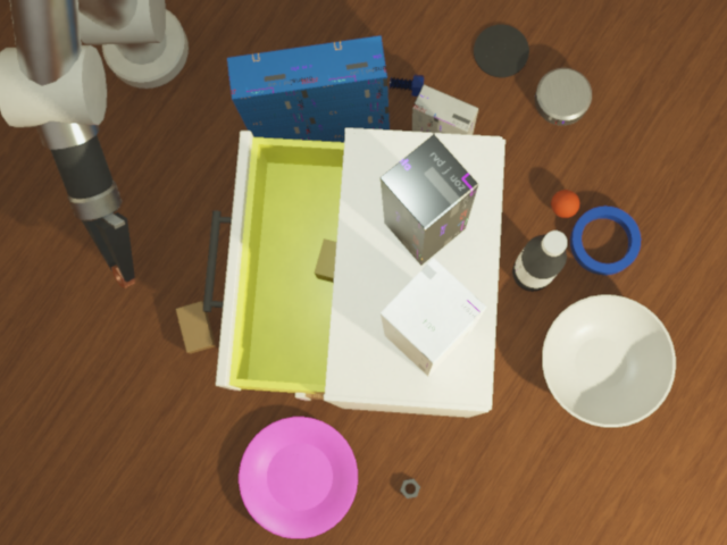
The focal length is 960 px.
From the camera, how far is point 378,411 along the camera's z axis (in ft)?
4.73

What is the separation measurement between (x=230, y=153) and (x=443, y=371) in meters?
0.59

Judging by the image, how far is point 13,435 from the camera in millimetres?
1458

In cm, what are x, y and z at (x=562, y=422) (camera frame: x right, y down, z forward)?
(29.8, 22.5, 142.6)

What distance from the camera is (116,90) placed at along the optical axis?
5.065 feet

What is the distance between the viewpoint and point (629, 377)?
1.43 meters

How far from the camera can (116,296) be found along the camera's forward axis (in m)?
1.49

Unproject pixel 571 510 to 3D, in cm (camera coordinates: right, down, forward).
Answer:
(30.6, 35.0, 140.4)

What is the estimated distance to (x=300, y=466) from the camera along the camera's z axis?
142.8cm

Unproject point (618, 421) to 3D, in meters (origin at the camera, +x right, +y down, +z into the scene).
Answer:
(0.368, 0.215, 1.376)

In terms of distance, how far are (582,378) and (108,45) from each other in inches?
35.45

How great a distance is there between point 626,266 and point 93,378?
32.53 inches

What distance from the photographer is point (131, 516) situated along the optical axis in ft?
4.69

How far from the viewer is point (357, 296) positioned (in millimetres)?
1125

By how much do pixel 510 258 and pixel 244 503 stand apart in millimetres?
543

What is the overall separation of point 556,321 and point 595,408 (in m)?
0.14

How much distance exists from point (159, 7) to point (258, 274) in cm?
45.6

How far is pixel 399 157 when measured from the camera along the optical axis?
1.15 m
